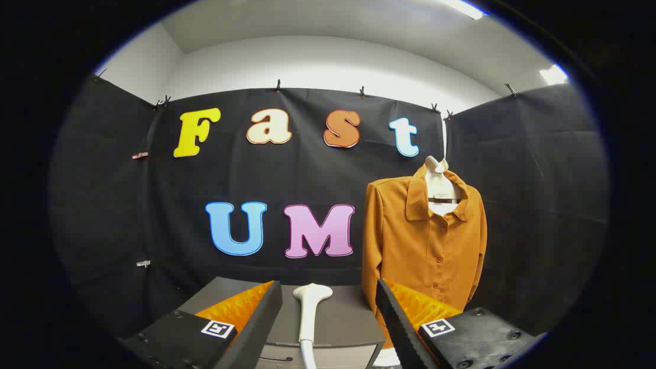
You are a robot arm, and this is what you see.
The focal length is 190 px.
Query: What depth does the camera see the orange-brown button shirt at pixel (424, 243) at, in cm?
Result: Roughly 44.1 centimeters
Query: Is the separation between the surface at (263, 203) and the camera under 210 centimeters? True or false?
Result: True
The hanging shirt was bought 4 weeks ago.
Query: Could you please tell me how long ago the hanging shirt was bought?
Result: The hanging shirt was bought 4 weeks ago.
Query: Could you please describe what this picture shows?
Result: A wide-angle view from a gripper shows colourful letters on a black curtain, a hanging orange-brown shirt, and a white handled object on a dark surface.
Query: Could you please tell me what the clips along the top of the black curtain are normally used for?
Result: They are normally used to hold fabric in place.
